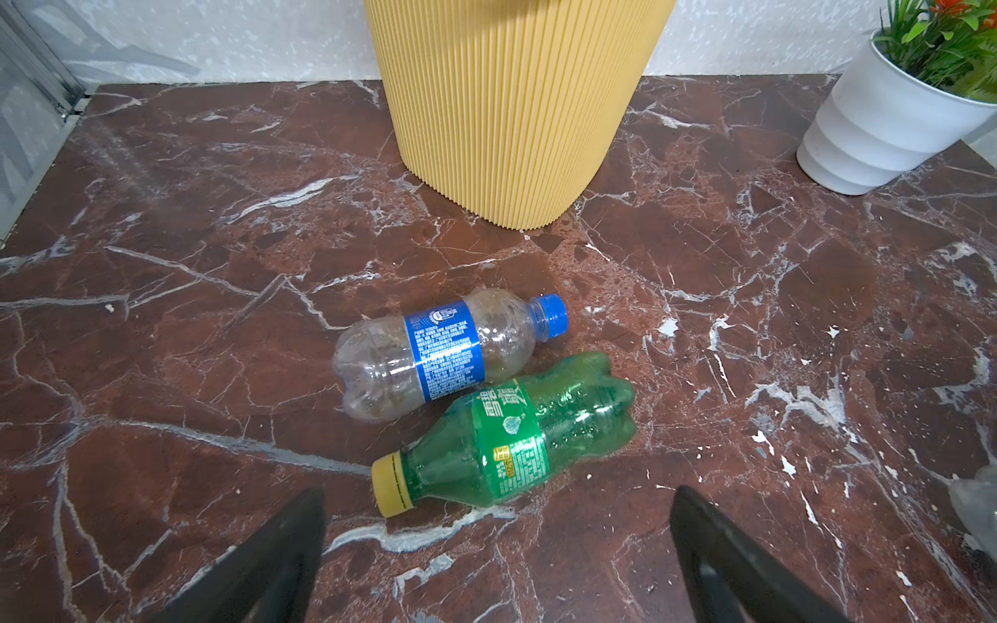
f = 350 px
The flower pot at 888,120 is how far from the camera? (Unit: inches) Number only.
13.3
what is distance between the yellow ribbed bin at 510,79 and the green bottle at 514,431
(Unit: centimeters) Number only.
20.3
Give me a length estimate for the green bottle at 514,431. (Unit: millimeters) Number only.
156
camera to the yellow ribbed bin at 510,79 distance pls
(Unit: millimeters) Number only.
224
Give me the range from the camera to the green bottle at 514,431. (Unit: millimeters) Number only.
191
